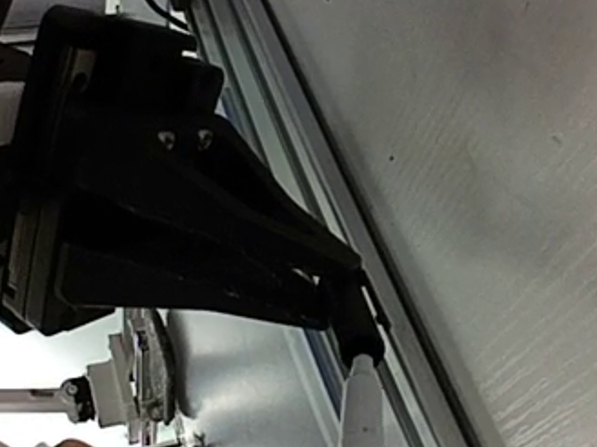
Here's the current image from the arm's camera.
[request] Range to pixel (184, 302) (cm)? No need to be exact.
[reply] 17cm
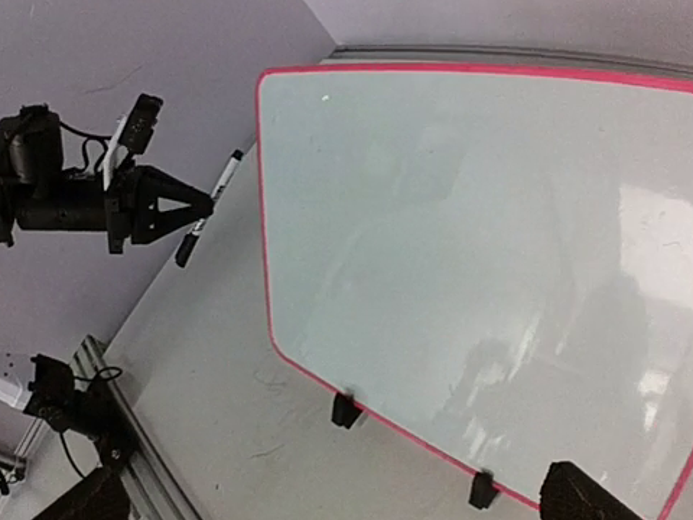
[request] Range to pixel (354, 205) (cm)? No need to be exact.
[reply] 39cm
